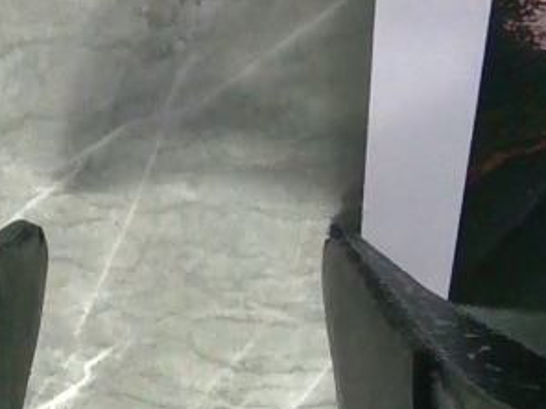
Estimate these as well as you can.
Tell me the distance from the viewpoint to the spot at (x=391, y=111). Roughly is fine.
0.14 m.
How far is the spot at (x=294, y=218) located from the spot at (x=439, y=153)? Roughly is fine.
0.03 m.
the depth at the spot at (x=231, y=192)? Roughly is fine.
0.15 m.
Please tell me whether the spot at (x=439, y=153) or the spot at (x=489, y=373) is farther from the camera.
The spot at (x=439, y=153).
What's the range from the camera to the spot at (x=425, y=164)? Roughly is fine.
0.14 m.
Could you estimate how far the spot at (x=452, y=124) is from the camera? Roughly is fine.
0.13 m.
